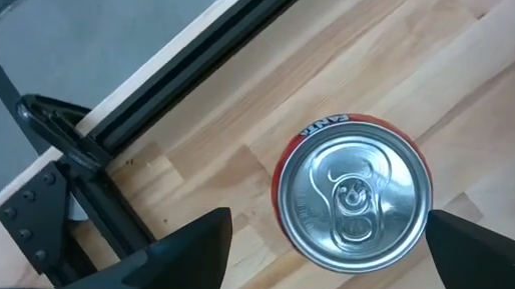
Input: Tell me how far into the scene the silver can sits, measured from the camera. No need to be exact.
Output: 12 centimeters
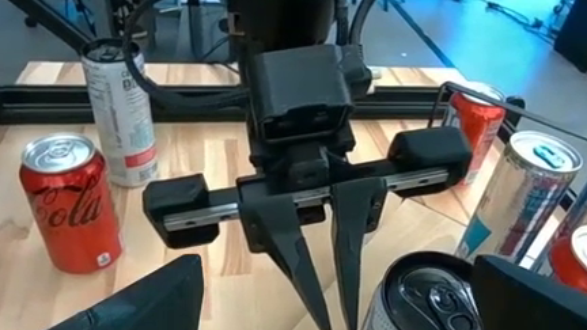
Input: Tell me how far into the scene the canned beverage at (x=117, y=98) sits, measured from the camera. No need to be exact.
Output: 43 centimeters
